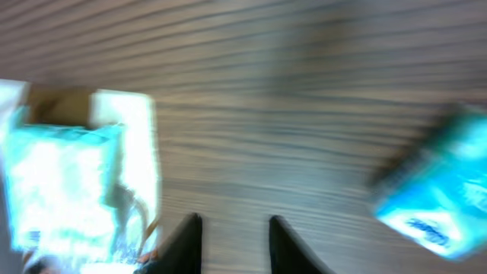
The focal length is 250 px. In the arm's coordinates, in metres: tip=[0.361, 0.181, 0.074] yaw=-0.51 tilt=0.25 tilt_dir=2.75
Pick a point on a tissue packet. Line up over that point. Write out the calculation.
Tissue packet: pixel (430, 196)
Going straight down, the gripper lands at: (271, 136)
Offset right in the image ≈ 0.087 m
Offset up in the image ≈ -0.011 m
Image right, in the arm's axes = (cos(yaw), sin(yaw)) = (cos(-0.51), sin(-0.51)) = (0.873, -0.488)
Image up, in the arm's axes = (-sin(yaw), cos(yaw)) = (0.488, 0.873)
Move = offset right × image right + offset up × image up = 0.087 × (0.873, -0.488) + (-0.011) × (0.488, 0.873) = (0.071, -0.052) m
Target = tip + move = (0.361, 0.181) + (0.071, -0.052) = (0.432, 0.129) m
Distance to move = √(0.071² + (-0.052)²) = 0.088 m
Already lined up (within 0.02 m)? 0.088 ≥ 0.02, so no
